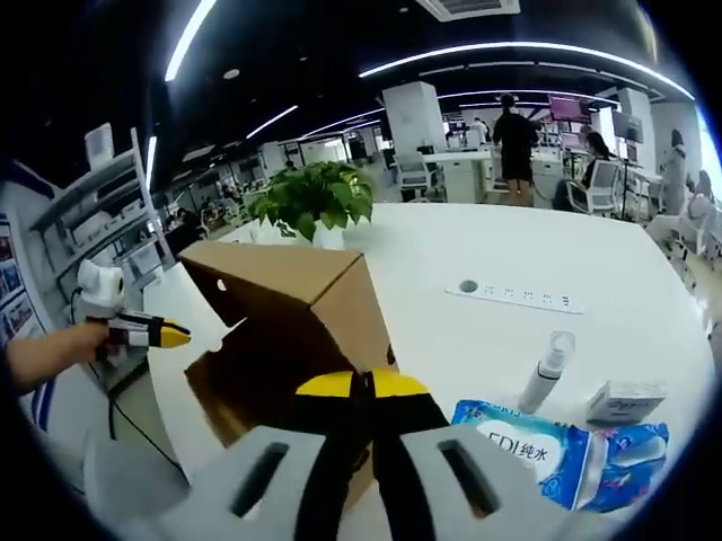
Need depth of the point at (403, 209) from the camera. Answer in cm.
Roughly 102.0 cm.
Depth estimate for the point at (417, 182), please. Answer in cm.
Estimated at 310.5 cm.
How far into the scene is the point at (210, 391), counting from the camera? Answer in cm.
I'd say 28.5 cm.
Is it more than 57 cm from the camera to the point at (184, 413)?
No.
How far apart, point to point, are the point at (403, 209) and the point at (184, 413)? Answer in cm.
It's about 104.0 cm.
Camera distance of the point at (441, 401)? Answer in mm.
It's about 257 mm away.
